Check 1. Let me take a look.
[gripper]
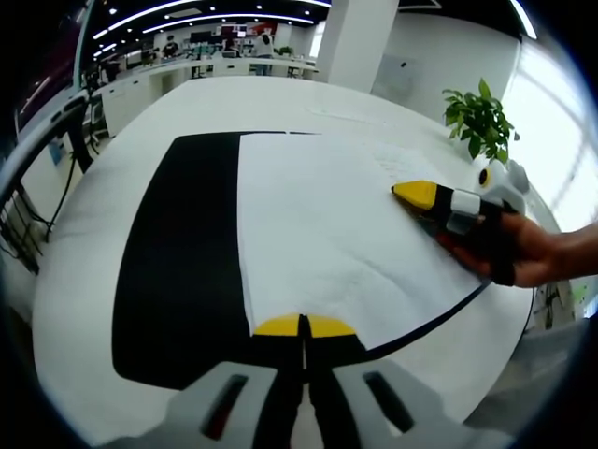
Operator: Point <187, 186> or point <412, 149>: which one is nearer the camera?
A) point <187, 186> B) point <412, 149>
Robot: A)
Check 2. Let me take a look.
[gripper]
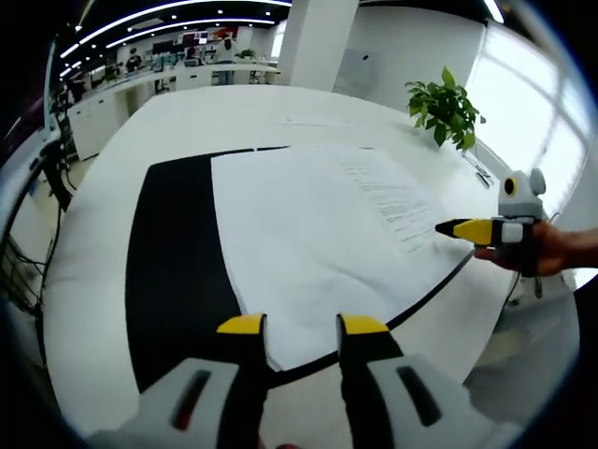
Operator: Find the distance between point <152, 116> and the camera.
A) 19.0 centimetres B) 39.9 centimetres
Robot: B)
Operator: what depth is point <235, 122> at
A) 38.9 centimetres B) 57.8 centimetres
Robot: A)
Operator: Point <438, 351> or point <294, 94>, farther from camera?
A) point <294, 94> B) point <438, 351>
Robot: A)
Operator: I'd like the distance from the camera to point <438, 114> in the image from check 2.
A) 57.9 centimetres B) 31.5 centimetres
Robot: A)
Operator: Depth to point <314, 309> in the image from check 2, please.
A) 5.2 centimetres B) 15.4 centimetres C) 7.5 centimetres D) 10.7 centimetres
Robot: B)
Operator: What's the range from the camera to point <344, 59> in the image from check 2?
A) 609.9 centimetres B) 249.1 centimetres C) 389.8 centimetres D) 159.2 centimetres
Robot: B)
